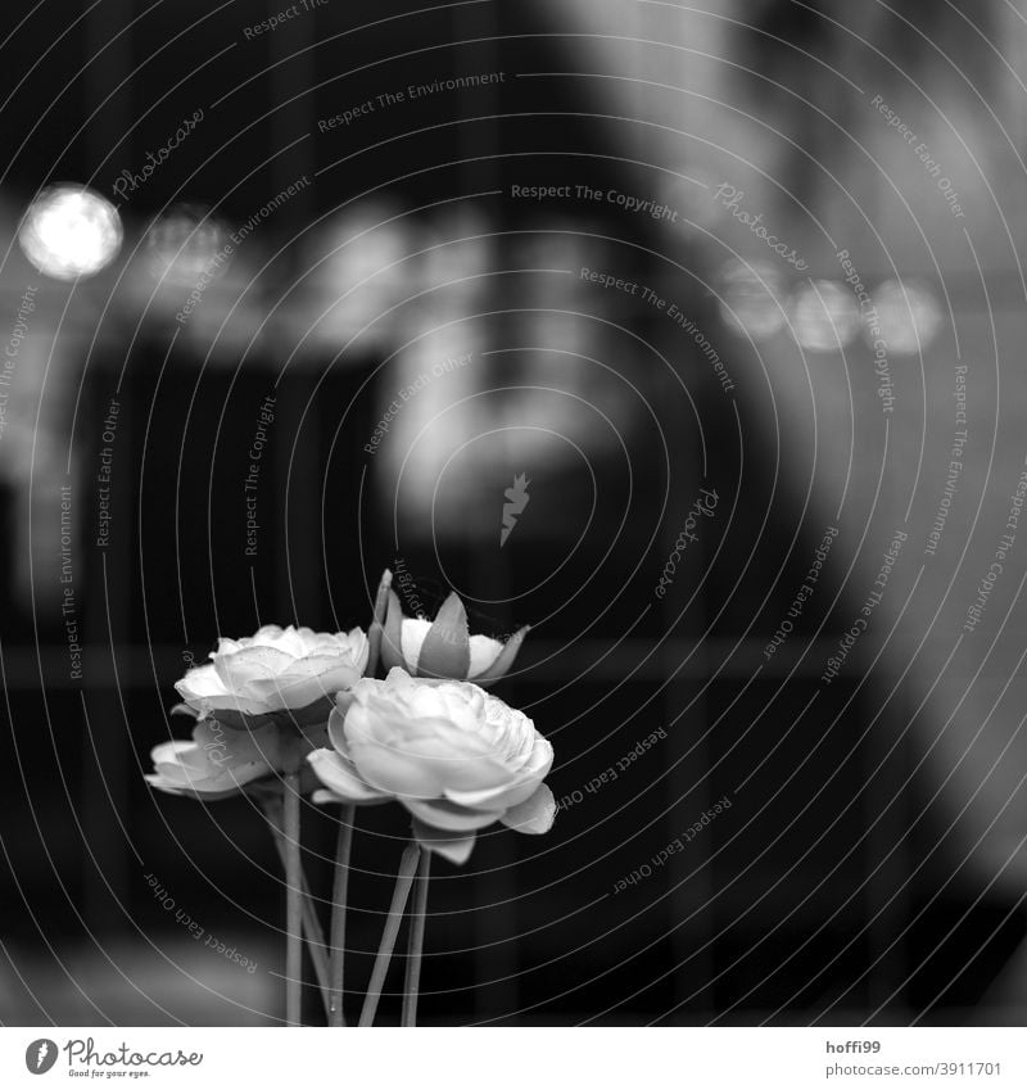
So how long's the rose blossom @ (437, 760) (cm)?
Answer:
6.0 centimeters
